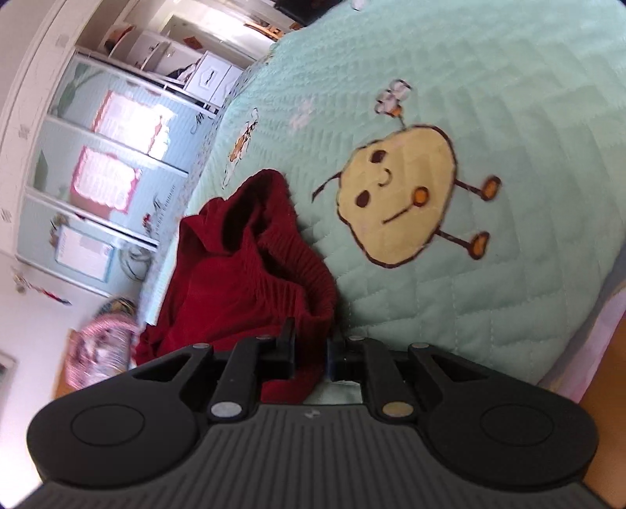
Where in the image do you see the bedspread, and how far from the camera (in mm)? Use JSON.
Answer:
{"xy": [488, 312], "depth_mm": 90}

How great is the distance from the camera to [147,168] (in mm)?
2057

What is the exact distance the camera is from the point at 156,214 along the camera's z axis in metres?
2.249

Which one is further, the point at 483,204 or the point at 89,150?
the point at 89,150

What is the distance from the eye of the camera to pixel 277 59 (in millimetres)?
555

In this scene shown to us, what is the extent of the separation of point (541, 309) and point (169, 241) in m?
1.208

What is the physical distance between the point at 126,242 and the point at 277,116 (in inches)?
97.76

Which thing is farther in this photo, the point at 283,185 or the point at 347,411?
the point at 283,185

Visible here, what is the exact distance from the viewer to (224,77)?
6.383ft

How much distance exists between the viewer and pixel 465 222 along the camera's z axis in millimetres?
108

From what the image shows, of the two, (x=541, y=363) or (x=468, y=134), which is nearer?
(x=541, y=363)

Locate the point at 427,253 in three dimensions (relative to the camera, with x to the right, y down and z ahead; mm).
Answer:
(49, -1, 120)

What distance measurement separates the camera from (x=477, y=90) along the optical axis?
11.5 cm

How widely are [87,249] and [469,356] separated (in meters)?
2.929

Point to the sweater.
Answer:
[235, 274]

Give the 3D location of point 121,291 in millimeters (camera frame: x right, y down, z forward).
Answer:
(-1894, 347, 2388)

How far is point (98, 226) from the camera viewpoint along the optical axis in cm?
204.8

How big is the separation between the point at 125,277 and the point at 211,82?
191.6 centimetres

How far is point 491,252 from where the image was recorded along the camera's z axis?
0.314ft
